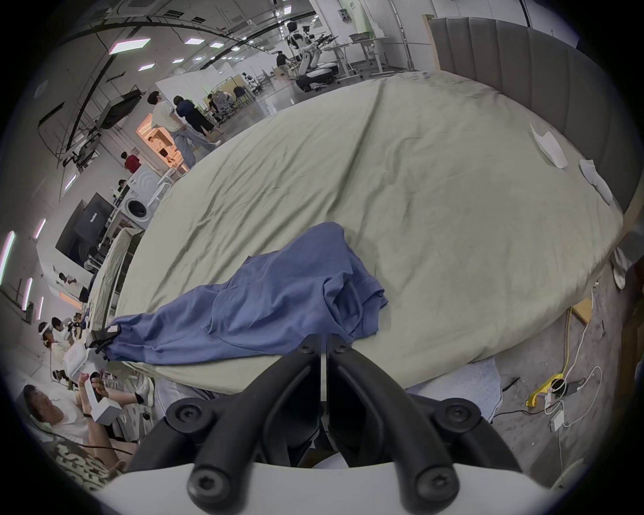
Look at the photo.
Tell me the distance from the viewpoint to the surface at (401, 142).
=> About 325 mm
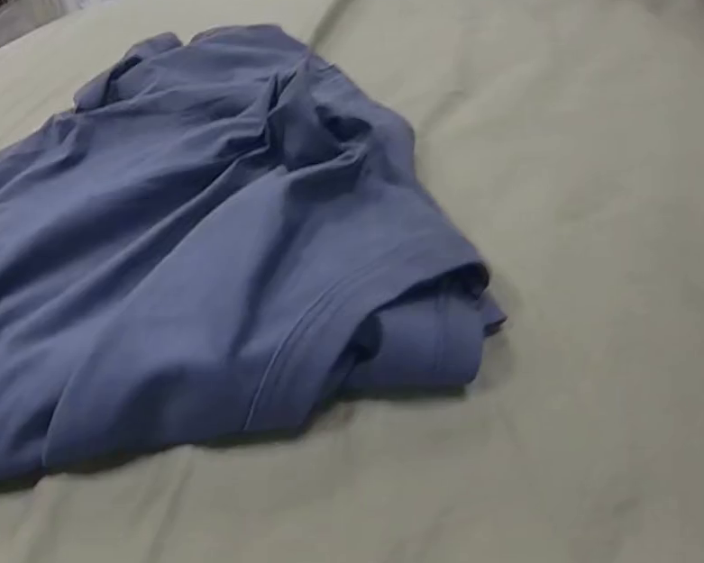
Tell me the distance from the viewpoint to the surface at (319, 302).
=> About 190 mm
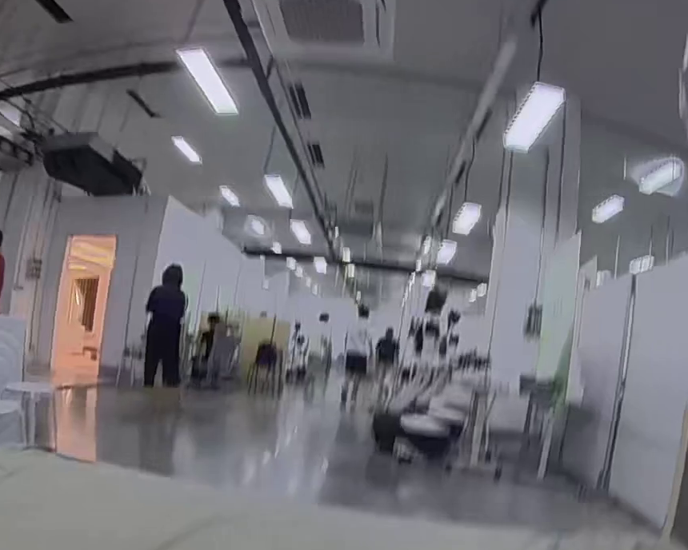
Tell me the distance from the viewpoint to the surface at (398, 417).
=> About 3996 mm
